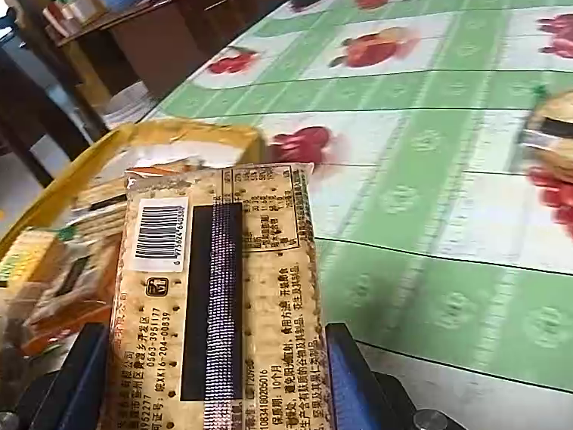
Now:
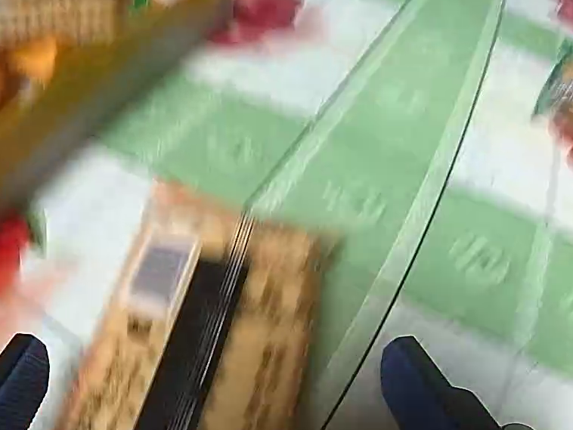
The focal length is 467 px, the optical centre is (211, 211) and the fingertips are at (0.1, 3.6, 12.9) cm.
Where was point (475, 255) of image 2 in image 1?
[445, 307]
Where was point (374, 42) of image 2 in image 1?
[380, 155]
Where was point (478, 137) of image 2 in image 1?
[459, 207]
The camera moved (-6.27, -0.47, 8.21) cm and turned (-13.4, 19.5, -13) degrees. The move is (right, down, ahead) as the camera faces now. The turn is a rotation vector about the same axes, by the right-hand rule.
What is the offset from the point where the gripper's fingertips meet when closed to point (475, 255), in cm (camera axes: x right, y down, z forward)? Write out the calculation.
Same point in image 1: (445, 307)
Lens distortion: noticeable, but triangulation still works here
Without the rotation = (445, 307) rotated by (13.4, -19.5, 13) degrees = (254, 220)
Shift in x = 254 - 475 = -221 px
Pixels from centre = 254 - 211 = 43 px
Depth = (focal length * move right - pixels from centre * move ahead) / shift = (467 * (-6.27) - 43 * 8.21) / (-221) = (-2928.09 - 353.03) / (-221) = -3281.12 / (-221) = 14.8 cm
Right of the camera ~ 9.5 cm
Down from the camera ~ 1.6 cm
From the fingertips = (right, down, depth) - fingertips = (9.5, 1.6, 14.8) - (0.1, 3.6, 12.9) = (9.4, -2.0, 1.9) cm
Between the fingers? no
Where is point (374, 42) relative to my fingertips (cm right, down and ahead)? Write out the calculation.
Same point in image 1: (380, 155)
Lens distortion: noticeable, but triangulation still works here
Without the rotation = (380, 155) rotated by (13.4, -19.5, 13) degrees = (239, 68)
Shift in x = 239 - 374 = -135 px
Pixels from centre = 239 - 211 = 28 px
Depth = (focal length * move right - pixels from centre * move ahead) / shift = (467 * (-6.27) - 28 * 8.21) / (-135) = (-2928.09 - 229.88) / (-135) = -3157.97 / (-135) = 23.4 cm
Right of the camera ~ 9.0 cm
Down from the camera ~ -9.3 cm
From the fingertips = (right, down, depth) - fingertips = (9.0, -9.3, 23.4) - (0.1, 3.6, 12.9) = (8.9, -12.9, 10.5) cm
Between the fingers? no
